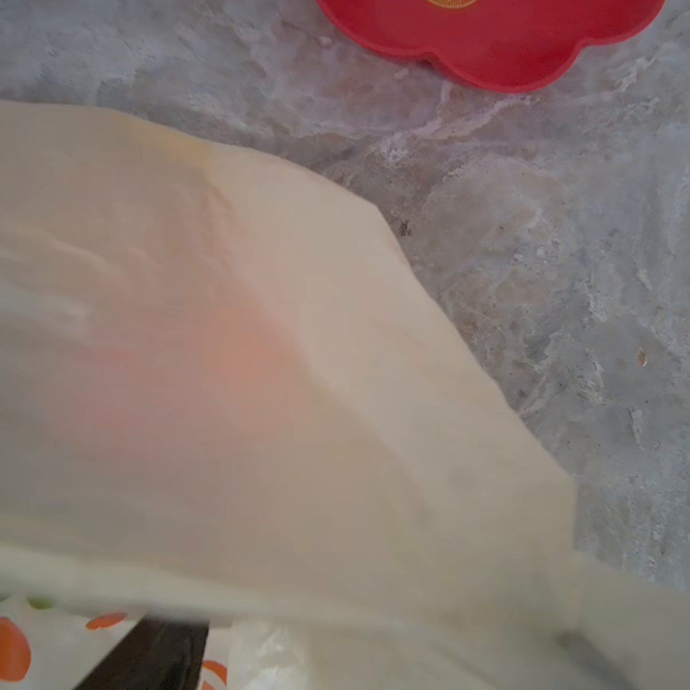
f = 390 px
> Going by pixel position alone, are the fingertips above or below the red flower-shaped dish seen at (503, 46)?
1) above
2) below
2)
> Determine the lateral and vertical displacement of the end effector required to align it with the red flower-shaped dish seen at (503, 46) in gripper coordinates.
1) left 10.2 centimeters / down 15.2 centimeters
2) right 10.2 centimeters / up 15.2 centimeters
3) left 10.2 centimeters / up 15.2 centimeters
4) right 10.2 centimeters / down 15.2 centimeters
2)
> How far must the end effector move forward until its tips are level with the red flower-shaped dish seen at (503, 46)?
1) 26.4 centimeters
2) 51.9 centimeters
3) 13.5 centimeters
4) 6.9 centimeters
1)
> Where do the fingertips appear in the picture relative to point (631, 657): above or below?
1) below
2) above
2)
